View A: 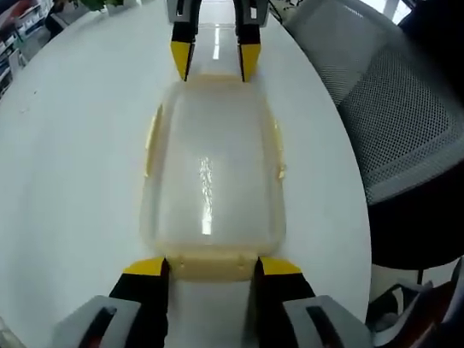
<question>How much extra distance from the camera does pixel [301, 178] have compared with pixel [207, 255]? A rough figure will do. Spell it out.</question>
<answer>forty-two millimetres</answer>
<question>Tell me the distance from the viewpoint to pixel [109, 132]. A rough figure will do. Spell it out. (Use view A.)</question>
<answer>one hundred sixty millimetres</answer>
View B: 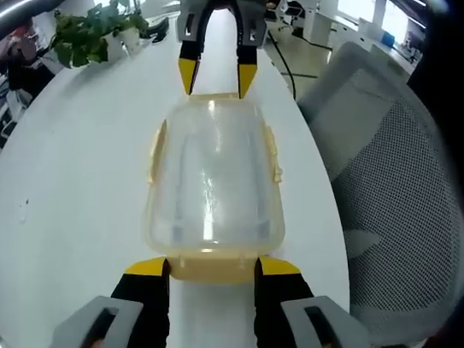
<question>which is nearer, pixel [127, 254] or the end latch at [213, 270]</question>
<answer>the end latch at [213, 270]</answer>
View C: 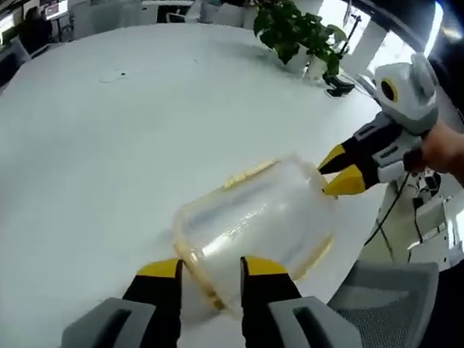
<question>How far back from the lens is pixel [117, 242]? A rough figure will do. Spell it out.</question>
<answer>one hundred sixty-four millimetres</answer>
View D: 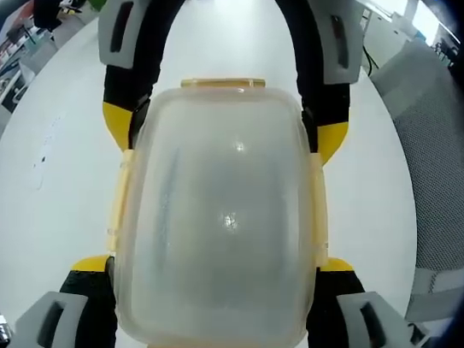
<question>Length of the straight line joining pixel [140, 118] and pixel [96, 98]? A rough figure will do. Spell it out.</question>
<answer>two hundred twenty-four millimetres</answer>
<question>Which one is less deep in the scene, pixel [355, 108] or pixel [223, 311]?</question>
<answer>pixel [223, 311]</answer>
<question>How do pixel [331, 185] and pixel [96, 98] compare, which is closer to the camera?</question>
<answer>pixel [331, 185]</answer>
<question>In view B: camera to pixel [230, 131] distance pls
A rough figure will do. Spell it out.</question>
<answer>two hundred forty-four millimetres</answer>
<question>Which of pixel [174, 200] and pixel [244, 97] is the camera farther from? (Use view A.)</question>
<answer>pixel [244, 97]</answer>
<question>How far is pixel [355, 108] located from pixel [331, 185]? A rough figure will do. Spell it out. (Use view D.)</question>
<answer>one hundred thirty-seven millimetres</answer>
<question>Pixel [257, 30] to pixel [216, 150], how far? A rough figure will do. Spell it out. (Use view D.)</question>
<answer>three hundred nine millimetres</answer>
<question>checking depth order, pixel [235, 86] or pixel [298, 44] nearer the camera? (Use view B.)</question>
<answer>pixel [235, 86]</answer>
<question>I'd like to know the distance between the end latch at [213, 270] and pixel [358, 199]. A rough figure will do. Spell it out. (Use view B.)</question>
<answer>two hundred twenty-nine millimetres</answer>
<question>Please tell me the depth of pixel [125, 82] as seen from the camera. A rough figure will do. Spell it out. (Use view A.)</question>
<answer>one hundred ninety-four millimetres</answer>
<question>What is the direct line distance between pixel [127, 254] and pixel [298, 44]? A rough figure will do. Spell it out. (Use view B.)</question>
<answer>three thousand seven hundred eighty-nine millimetres</answer>
